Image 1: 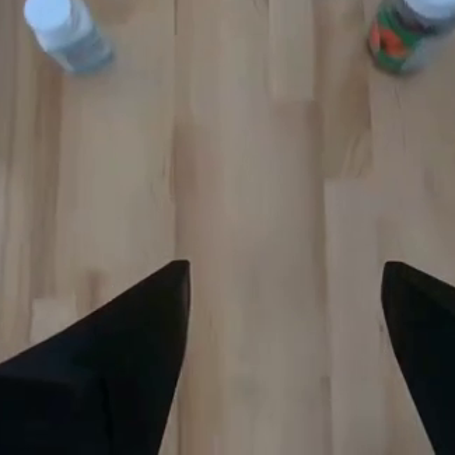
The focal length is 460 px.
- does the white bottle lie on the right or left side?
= left
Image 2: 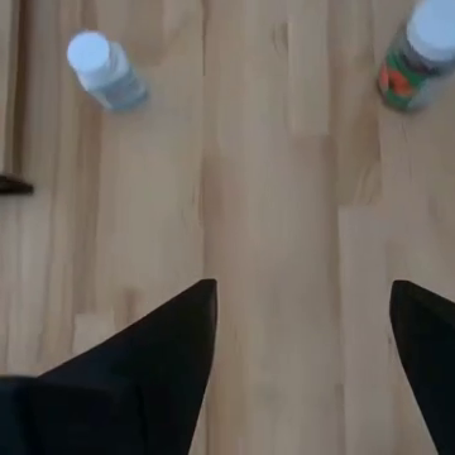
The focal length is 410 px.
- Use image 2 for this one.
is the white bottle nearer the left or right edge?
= left
